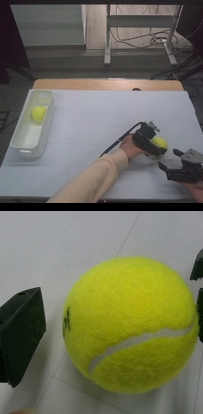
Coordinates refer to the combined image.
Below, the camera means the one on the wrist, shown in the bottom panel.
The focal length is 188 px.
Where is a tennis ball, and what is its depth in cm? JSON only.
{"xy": [131, 324], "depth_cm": 6.6}
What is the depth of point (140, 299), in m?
0.068
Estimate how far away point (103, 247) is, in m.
0.162
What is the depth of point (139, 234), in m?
0.185
